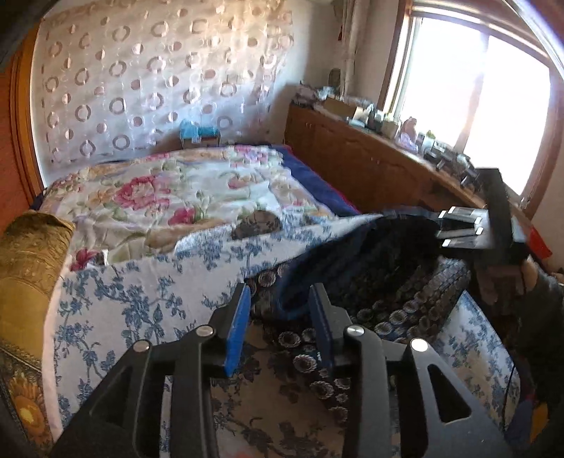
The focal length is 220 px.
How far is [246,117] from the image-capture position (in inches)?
66.18

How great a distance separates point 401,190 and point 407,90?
3.230 ft

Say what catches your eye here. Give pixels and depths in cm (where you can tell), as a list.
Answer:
- floral quilt (169,190): 77.9 cm
- wooden cabinet (353,155): 137.6 cm
- gold bolster (32,254)
- bright window (476,99)

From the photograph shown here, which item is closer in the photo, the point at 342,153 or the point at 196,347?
the point at 196,347

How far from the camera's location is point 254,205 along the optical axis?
0.757 metres

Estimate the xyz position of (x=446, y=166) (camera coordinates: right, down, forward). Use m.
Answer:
(0.977, -0.398, 0.952)

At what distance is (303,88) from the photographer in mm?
1617

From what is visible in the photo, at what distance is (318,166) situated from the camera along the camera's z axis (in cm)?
171.1

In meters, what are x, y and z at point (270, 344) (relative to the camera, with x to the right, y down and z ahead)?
(-0.009, 0.095, 0.169)

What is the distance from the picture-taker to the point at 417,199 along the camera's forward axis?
1.046m

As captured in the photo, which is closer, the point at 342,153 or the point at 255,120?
the point at 342,153

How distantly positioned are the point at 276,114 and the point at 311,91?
0.406 metres

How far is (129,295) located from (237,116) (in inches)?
72.03

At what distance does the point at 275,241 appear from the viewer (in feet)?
0.869

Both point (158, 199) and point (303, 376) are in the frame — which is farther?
point (158, 199)

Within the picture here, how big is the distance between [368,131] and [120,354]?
162.4cm

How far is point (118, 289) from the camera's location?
17.1 cm

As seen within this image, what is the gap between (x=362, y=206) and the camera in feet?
4.657
